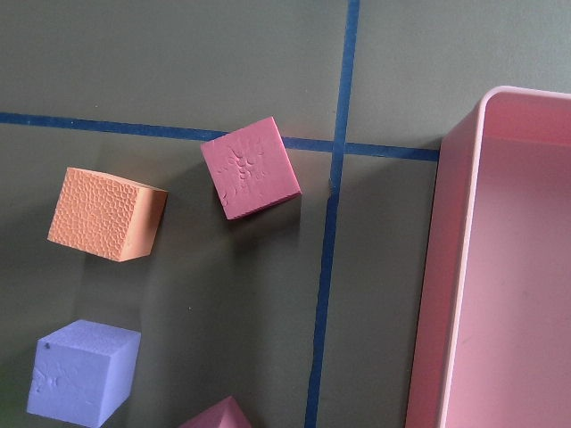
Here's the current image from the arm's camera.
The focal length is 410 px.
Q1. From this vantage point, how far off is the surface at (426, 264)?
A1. 357 millimeters.

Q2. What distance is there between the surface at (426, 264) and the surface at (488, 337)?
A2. 83 millimeters.

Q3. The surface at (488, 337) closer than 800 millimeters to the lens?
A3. Yes.

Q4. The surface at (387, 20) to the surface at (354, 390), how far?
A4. 328 millimeters.

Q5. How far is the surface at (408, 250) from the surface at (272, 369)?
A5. 161 millimeters.

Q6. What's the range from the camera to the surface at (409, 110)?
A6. 362 millimeters.

